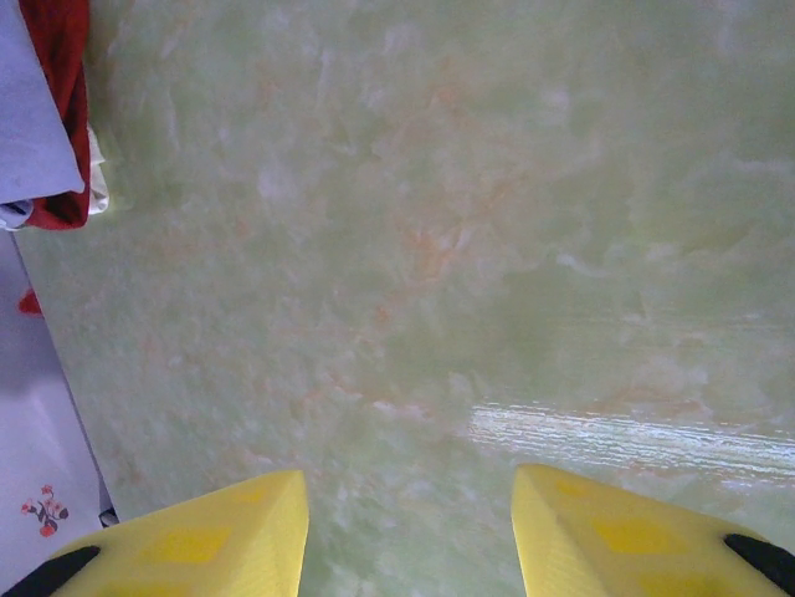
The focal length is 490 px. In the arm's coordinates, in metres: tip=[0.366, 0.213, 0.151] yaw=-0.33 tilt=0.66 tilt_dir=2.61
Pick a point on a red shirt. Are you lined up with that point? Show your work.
Red shirt: at (63, 36)
Going straight down, the gripper lands at: (608, 302)
Error right in the image ≈ -0.378 m
Error up in the image ≈ 0.143 m
Image right, in the arm's axes = (cos(yaw), sin(yaw)) = (cos(-0.33), sin(-0.33)) = (0.946, -0.324)
Image up, in the arm's axes = (-sin(yaw), cos(yaw)) = (0.324, 0.946)
Move = error right × image right + error up × image up = -0.378 × (0.946, -0.324) + 0.143 × (0.324, 0.946) = (-0.311, 0.258) m
Goal = tip + move = (0.366, 0.213) + (-0.311, 0.258) = (0.055, 0.471) m
Length of the move = √((-0.311)² + 0.258²) = 0.404 m
Lined up (within 0.02 m)? 0.404 ≥ 0.02, so no
